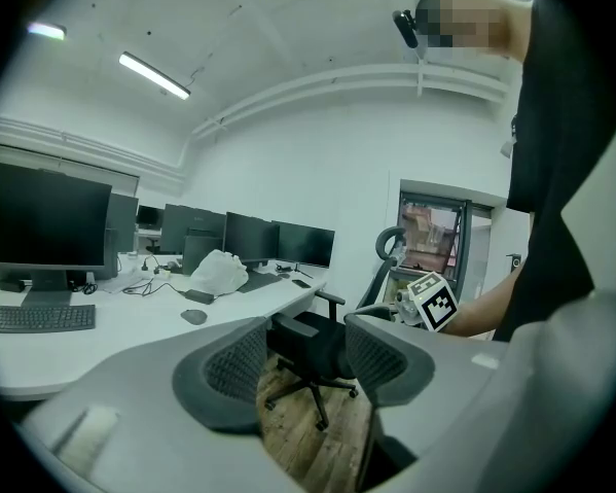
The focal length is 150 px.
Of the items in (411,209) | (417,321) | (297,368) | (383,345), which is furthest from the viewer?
(411,209)

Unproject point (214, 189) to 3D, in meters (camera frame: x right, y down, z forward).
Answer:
(-1.682, -1.007, 2.440)

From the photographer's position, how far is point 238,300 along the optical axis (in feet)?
2.33

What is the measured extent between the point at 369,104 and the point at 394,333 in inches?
90.28

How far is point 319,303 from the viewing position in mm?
1436

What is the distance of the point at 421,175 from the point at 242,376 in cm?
168.5

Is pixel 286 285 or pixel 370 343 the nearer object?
pixel 370 343

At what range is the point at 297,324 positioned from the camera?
27.37 inches

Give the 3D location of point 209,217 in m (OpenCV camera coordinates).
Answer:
(-0.738, -0.211, 1.035)

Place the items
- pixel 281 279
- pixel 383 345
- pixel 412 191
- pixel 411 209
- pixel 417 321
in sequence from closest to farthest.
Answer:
pixel 383 345, pixel 417 321, pixel 281 279, pixel 412 191, pixel 411 209

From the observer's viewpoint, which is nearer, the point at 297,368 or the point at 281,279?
the point at 297,368

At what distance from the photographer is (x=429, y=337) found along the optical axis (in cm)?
6.5

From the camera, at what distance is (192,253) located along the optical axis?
81.5 centimetres

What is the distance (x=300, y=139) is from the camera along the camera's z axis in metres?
1.73

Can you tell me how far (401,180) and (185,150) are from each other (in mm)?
3759

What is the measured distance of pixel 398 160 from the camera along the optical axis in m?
1.24

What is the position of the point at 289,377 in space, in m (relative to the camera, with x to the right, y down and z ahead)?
(-0.148, 1.052, 1.038)

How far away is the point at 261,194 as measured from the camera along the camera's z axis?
1936mm

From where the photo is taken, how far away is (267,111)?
6.815ft

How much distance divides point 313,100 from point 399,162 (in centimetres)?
160.5

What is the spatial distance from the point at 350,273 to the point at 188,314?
4.052 ft

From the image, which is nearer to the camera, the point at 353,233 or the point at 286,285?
the point at 286,285

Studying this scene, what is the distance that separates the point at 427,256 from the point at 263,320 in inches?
78.36
